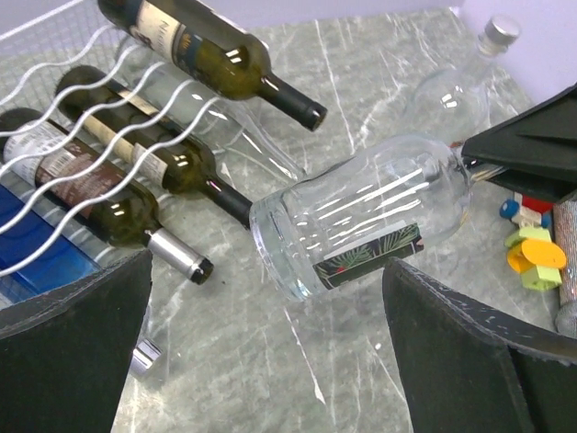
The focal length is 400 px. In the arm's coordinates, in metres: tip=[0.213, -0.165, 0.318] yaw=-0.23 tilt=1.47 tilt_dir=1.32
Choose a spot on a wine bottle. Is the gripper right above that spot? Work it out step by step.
Wine bottle: pixel (179, 166)
Where the gripper would land: (218, 392)
Offset right in the image ≈ -0.069 m
Offset up in the image ≈ 0.226 m
Image right, in the arm's axes = (cos(yaw), sin(yaw)) = (cos(-0.23), sin(-0.23)) = (0.974, -0.228)
Image up, in the arm's axes = (-sin(yaw), cos(yaw)) = (0.228, 0.974)
Move = offset right × image right + offset up × image up = -0.069 × (0.974, -0.228) + 0.226 × (0.228, 0.974) = (-0.016, 0.236) m
Target = tip + move = (0.213, -0.165) + (-0.016, 0.236) = (0.197, 0.071) m
Length of the move = √((-0.016)² + 0.236²) = 0.237 m
Lined up (within 0.02 m)? 0.237 ≥ 0.02, so no
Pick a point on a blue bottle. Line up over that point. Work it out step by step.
Blue bottle: pixel (63, 265)
Where the gripper would land: (218, 392)
Offset right in the image ≈ -0.158 m
Offset up in the image ≈ 0.095 m
Image right, in the arm's axes = (cos(yaw), sin(yaw)) = (cos(-0.23), sin(-0.23)) = (0.974, -0.228)
Image up, in the arm's axes = (-sin(yaw), cos(yaw)) = (0.228, 0.974)
Move = offset right × image right + offset up × image up = -0.158 × (0.974, -0.228) + 0.095 × (0.228, 0.974) = (-0.132, 0.129) m
Target = tip + move = (0.213, -0.165) + (-0.132, 0.129) = (0.081, -0.036) m
Length of the move = √((-0.132)² + 0.129²) = 0.185 m
Lined up to begin with (within 0.02 m)? 0.185 ≥ 0.02, so no
